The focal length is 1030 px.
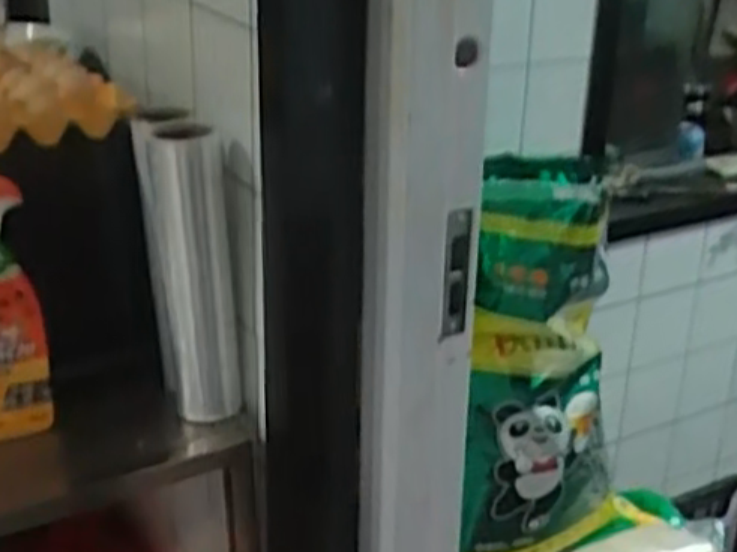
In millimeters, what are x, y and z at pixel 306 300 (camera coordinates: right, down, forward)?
(-58, 23, 969)

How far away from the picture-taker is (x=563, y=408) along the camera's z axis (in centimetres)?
127.2

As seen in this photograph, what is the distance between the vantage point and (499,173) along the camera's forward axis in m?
1.210

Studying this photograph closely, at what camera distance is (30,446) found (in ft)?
3.041

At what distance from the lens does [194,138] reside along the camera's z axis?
786 mm

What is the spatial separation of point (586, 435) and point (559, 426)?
0.155ft

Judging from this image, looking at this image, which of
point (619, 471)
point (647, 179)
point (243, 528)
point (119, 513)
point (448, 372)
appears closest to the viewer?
point (448, 372)

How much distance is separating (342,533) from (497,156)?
1.469ft

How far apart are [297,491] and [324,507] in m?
0.034

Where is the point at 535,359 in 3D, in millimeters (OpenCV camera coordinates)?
(199, 99, 1227)

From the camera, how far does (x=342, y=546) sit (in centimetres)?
110.0

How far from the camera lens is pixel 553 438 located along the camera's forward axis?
1278 mm

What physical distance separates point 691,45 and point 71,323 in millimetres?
2134

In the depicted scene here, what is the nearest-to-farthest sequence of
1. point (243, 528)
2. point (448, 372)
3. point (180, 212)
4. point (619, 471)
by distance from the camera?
point (180, 212) < point (448, 372) < point (243, 528) < point (619, 471)

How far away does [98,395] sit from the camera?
957mm

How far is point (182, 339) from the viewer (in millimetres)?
911

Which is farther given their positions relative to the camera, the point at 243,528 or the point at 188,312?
the point at 243,528

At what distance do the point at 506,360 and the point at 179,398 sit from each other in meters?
0.439

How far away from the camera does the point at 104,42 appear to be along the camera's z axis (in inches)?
38.57

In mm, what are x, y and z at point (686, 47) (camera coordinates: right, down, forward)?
(814, -586, 2634)

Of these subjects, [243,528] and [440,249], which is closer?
[440,249]

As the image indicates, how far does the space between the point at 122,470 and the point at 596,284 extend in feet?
1.945
